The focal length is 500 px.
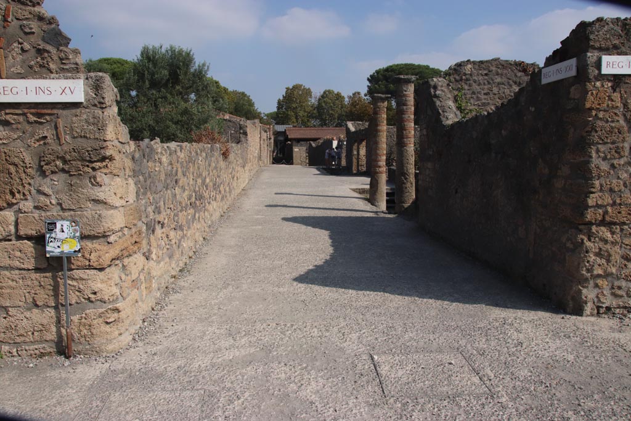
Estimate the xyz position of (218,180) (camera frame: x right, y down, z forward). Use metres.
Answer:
(-2.04, -0.63, 10.48)

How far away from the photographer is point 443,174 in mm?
8250

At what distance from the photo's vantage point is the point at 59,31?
3703mm

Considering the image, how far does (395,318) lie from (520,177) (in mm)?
2295

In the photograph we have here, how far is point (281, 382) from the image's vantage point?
3.39 m

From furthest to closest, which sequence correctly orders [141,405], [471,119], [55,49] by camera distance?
[471,119], [55,49], [141,405]

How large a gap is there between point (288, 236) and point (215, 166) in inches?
96.4

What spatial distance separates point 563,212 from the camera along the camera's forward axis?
183 inches

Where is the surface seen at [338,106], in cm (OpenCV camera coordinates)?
(316, -1414, 6825)

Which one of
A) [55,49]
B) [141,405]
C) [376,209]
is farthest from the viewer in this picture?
[376,209]

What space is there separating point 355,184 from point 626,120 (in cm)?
1478

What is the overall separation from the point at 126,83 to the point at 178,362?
22.0 metres

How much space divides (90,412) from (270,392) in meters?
1.09

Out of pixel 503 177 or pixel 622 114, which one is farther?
pixel 503 177

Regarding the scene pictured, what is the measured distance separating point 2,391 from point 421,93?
8088mm

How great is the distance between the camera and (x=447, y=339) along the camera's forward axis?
4.07 metres

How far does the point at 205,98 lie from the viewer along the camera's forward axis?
76.0 ft

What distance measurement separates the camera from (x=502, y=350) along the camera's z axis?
12.7 ft

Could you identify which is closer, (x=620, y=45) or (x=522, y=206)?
(x=620, y=45)

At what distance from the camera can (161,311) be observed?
15.6ft

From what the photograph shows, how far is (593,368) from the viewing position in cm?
356

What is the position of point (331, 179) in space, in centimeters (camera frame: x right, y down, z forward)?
(67, -132, 2145)

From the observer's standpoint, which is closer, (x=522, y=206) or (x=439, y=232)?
(x=522, y=206)
